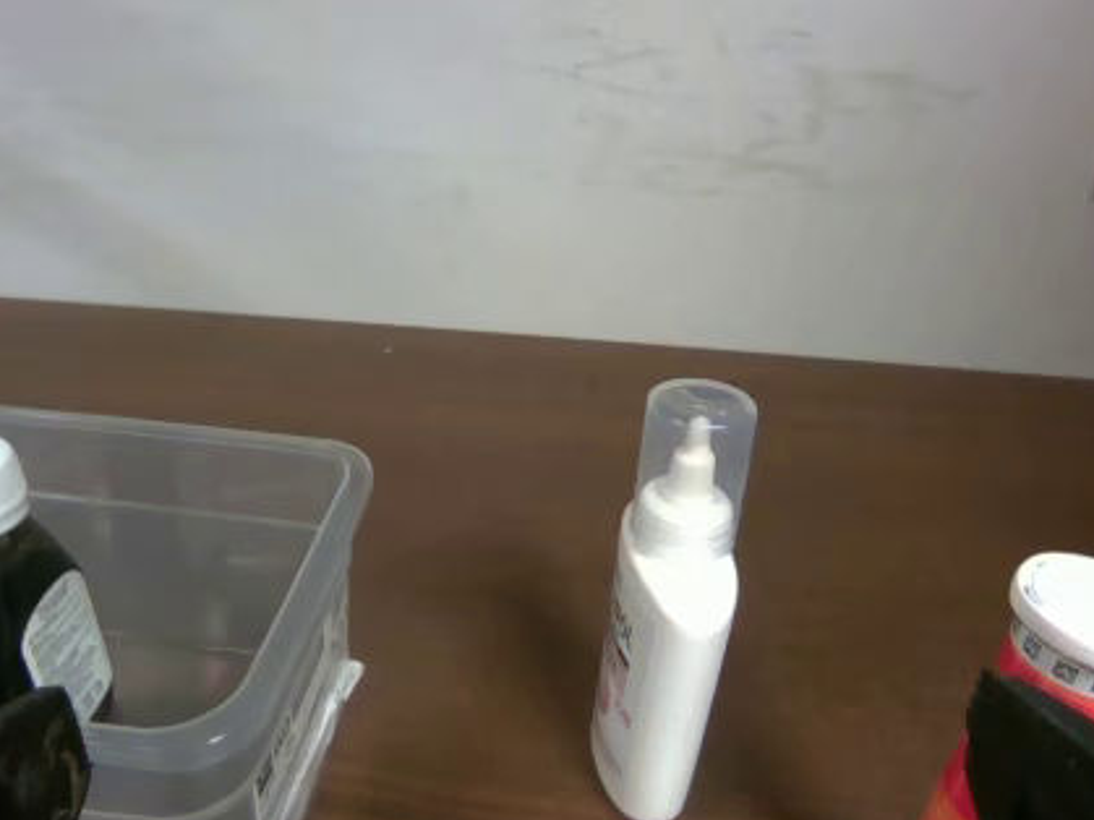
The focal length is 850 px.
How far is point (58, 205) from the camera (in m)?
0.619
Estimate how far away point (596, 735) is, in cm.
28.8
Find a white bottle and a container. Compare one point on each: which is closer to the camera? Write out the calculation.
White bottle: pixel (674, 578), depth ≈ 23.6 cm
Container: pixel (204, 515), depth ≈ 30.3 cm
Depths: 23.6 < 30.3
Closer: white bottle
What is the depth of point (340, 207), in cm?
60.2
